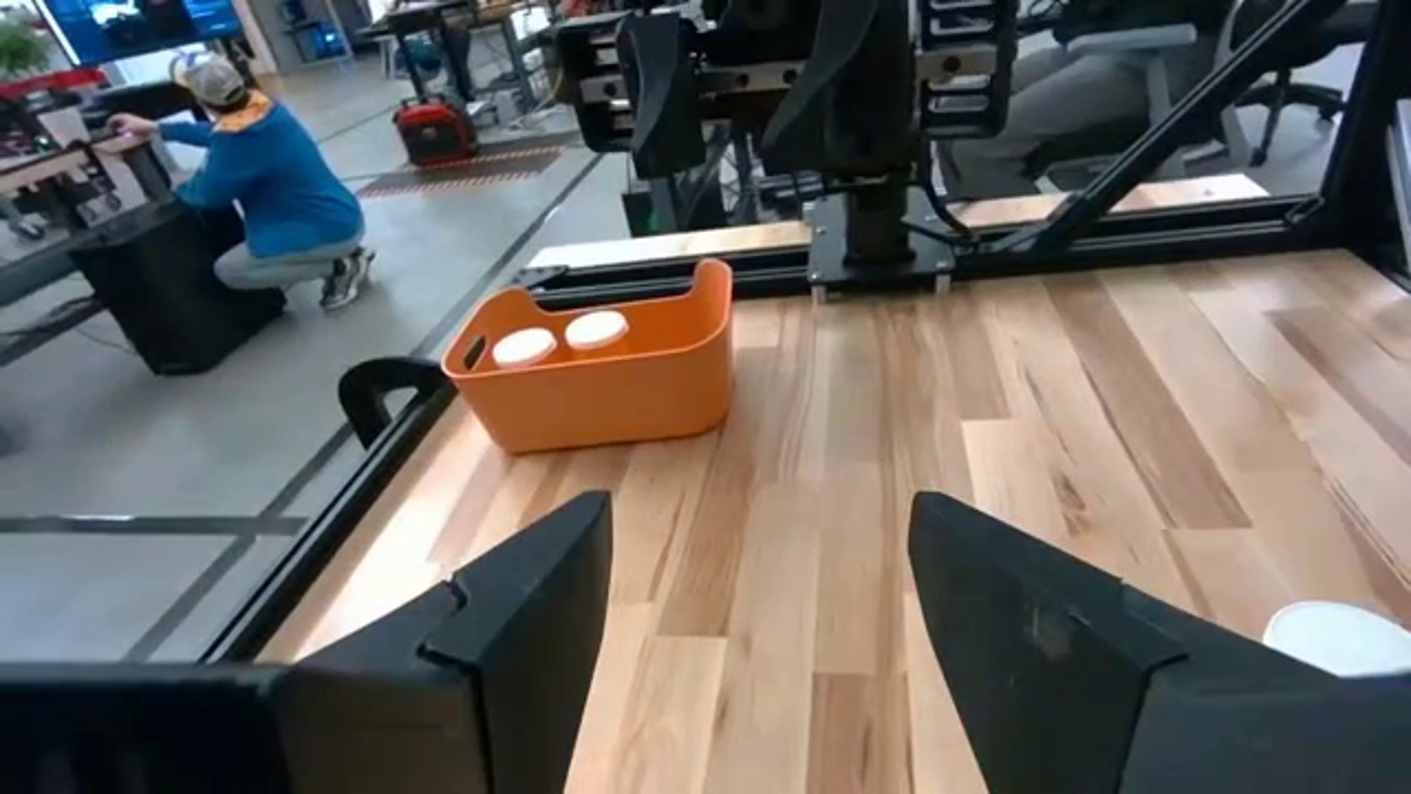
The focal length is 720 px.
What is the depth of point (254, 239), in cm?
282.5
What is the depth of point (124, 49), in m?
3.335
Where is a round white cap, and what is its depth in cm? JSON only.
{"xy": [600, 327], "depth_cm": 53.3}
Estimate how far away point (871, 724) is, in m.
0.309
